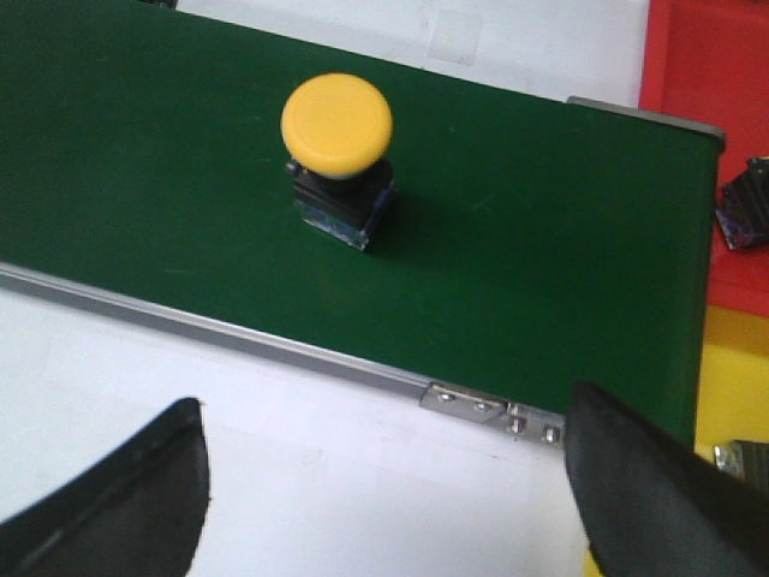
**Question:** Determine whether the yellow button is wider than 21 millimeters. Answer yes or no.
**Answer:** yes

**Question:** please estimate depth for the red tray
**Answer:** I'd say 388 millimeters.

